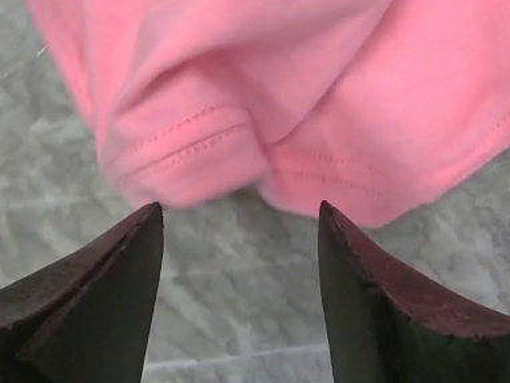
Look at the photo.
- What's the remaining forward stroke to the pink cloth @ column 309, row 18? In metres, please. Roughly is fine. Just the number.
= 0.03
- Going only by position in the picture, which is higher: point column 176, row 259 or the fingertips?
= the fingertips
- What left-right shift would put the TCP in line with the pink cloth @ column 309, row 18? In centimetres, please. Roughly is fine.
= 2 right
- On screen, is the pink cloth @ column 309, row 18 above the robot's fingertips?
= yes
